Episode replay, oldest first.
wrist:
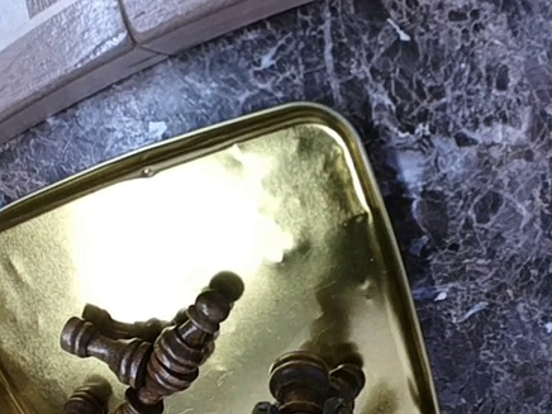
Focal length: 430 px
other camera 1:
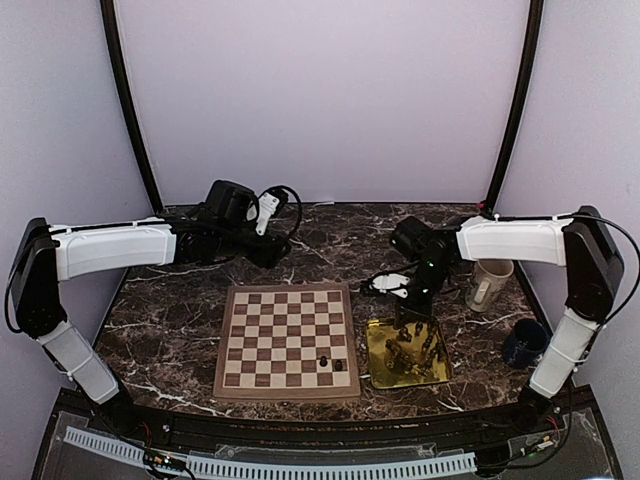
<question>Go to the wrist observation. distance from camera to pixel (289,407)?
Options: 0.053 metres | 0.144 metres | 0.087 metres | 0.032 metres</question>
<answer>0.087 metres</answer>
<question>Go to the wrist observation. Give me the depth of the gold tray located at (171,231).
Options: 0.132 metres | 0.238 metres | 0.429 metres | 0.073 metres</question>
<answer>0.132 metres</answer>
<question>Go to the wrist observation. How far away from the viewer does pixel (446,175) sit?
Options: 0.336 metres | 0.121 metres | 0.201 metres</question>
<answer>0.121 metres</answer>
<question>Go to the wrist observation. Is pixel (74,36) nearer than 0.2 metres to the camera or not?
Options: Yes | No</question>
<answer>Yes</answer>
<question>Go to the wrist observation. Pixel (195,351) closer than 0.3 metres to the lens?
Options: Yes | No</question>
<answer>Yes</answer>
